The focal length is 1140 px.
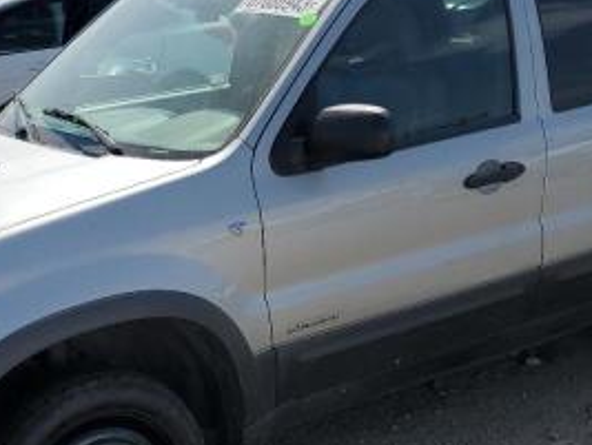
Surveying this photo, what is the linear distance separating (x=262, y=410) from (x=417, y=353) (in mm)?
669

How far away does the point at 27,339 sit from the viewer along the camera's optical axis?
2.97 metres

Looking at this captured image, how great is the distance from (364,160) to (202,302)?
2.34 ft

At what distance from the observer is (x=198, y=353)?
11.3 feet

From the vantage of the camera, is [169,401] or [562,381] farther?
[562,381]

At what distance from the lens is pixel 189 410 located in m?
3.50

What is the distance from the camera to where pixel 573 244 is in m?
4.32

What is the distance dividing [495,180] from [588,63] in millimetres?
688

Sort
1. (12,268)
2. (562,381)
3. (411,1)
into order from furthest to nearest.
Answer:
(562,381) > (411,1) > (12,268)

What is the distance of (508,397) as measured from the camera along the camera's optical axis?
4.77 meters

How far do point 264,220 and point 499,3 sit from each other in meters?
1.31

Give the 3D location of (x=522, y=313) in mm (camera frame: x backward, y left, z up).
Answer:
(-4239, -828, -336)

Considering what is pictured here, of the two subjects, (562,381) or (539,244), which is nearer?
(539,244)

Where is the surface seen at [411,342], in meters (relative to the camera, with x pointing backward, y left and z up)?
(-3.90, -0.39, -0.41)

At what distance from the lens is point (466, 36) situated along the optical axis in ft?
13.2

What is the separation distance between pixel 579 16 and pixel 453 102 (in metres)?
0.74

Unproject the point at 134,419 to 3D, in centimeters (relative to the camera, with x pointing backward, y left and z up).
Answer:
(-330, 47, -58)

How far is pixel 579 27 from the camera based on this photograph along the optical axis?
14.2 feet

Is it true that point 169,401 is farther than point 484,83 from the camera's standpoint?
No

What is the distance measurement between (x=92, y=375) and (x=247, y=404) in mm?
536

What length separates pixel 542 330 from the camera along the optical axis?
435 centimetres

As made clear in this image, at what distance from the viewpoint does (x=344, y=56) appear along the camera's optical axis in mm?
3688

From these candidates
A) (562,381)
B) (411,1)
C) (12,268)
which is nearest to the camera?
(12,268)
